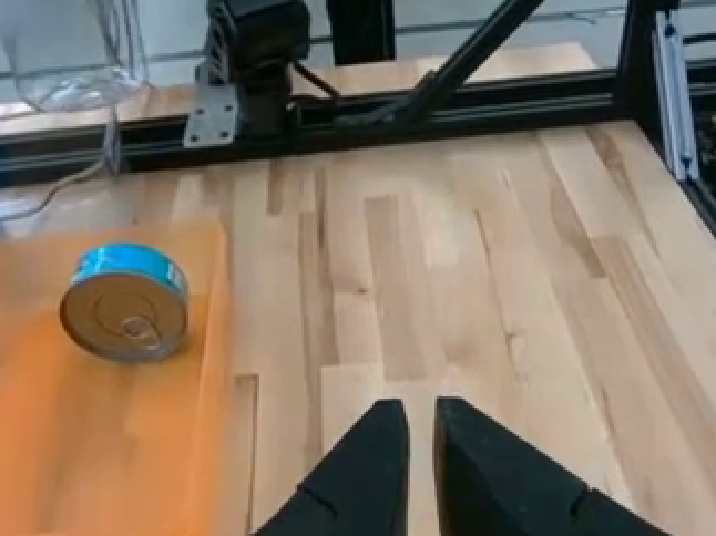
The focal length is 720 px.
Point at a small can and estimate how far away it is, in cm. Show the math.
Location: (125, 295)
Opposite edges: (63, 303), (187, 303)
Size in the image = 187 - 63 = 124 px
Physical size ≈ 8.2 cm
Distance from the camera = focal length × physical size / size in the image = 720 × 8.2 / 124 = 47.6 cm
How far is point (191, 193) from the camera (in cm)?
67.5
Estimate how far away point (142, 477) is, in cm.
45.0
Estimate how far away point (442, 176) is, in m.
0.661
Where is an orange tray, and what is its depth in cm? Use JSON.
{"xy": [47, 461], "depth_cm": 46.5}
